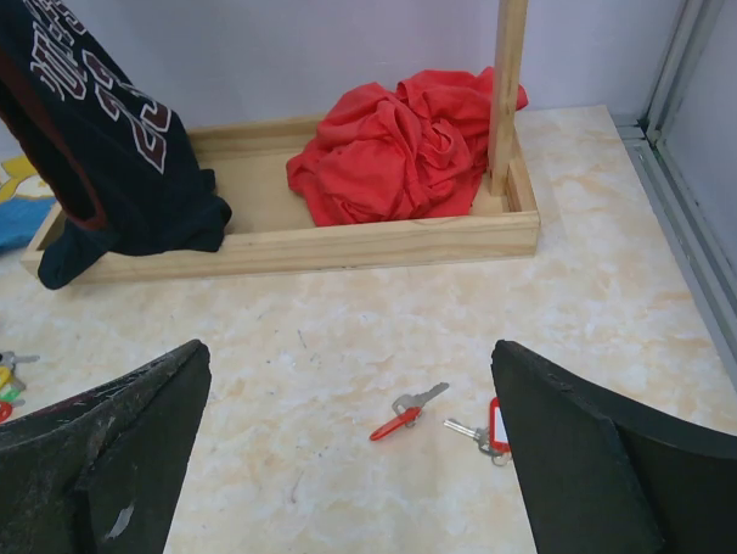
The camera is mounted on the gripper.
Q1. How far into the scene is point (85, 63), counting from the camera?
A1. Approximately 0.449 m

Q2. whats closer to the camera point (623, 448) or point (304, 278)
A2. Point (623, 448)

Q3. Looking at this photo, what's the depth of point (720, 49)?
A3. Approximately 0.510 m

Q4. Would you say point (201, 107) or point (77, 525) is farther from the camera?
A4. Point (201, 107)

